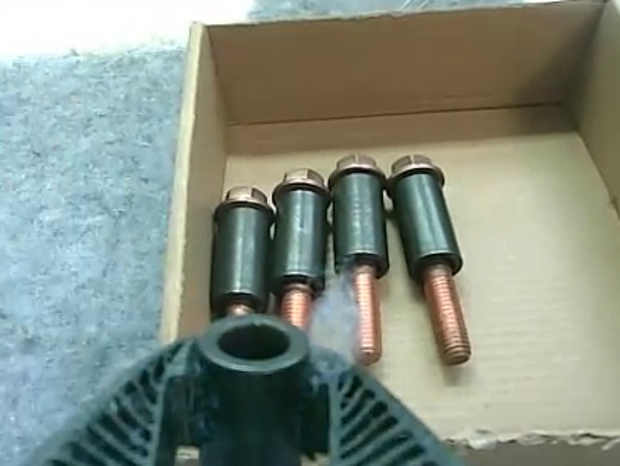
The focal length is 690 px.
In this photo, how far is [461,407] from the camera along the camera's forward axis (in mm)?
206

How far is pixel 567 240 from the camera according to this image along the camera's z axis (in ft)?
0.79

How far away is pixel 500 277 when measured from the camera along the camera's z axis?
233 mm

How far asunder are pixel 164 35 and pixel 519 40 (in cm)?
16.1

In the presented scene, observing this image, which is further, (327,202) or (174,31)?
(174,31)

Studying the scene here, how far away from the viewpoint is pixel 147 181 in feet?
0.87

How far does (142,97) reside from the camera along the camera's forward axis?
295 millimetres

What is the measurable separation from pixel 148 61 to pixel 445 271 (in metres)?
0.17

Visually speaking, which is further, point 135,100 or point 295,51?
point 135,100

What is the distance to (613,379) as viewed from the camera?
0.21 metres

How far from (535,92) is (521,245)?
0.235 feet

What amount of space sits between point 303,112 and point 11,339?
0.449 feet

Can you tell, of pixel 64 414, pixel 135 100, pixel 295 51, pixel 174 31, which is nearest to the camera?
pixel 64 414

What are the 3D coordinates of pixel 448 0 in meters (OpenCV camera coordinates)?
(0.065, -0.109, 0.324)

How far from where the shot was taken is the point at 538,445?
6.03 inches

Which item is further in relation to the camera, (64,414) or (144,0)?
(144,0)

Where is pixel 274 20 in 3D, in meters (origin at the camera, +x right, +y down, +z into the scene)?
(-0.013, -0.075, 0.242)

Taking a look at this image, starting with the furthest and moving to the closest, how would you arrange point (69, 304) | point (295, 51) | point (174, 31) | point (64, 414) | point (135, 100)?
point (174, 31) → point (135, 100) → point (295, 51) → point (69, 304) → point (64, 414)

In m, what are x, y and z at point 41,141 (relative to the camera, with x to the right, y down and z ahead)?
(-0.110, -0.038, 0.280)

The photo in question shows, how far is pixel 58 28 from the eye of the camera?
32.6cm

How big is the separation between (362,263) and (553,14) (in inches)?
4.51

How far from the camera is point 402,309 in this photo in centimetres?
22.6
